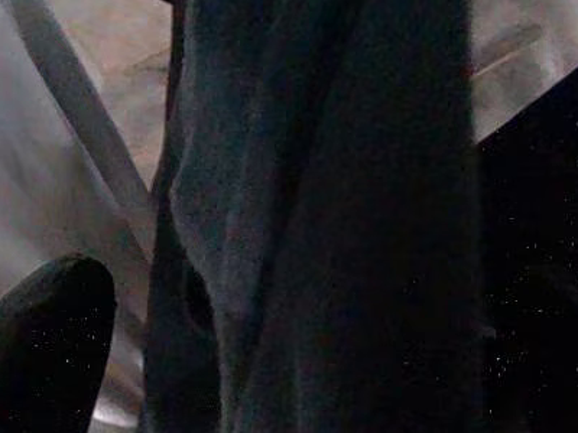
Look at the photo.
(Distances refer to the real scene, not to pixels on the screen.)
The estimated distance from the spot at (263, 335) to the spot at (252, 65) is 3.3 cm.
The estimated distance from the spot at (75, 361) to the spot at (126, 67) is 87.5 cm.
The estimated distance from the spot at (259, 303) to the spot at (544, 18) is 104.5 cm.
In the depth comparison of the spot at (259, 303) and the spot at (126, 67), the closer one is the spot at (259, 303).
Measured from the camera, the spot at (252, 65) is 7.3 cm away.
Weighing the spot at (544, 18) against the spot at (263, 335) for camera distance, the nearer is the spot at (263, 335).
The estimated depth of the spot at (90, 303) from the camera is 11.2 cm.
